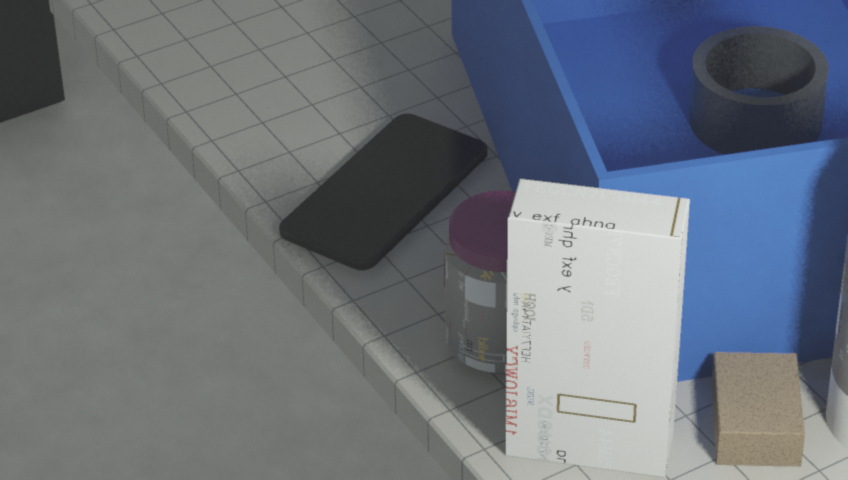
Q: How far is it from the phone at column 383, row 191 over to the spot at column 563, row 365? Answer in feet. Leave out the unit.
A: 0.9
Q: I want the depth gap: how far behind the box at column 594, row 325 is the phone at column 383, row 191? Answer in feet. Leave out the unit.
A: 0.9
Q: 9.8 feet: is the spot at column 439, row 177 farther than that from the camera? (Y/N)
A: N
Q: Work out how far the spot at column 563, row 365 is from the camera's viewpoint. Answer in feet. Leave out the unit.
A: 4.7
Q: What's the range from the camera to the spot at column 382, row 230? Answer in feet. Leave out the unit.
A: 5.4
